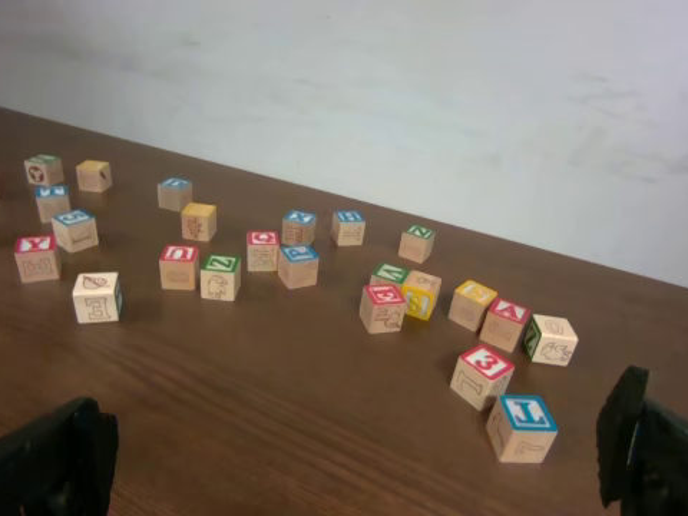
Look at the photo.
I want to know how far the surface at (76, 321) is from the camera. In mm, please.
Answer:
Roughly 368 mm.
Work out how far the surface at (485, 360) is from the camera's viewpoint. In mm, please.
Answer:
About 341 mm from the camera.
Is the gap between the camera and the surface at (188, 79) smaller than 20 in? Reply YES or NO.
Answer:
NO
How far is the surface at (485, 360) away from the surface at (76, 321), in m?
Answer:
Around 0.320 m, point to point.
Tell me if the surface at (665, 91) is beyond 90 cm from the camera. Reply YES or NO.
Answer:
NO
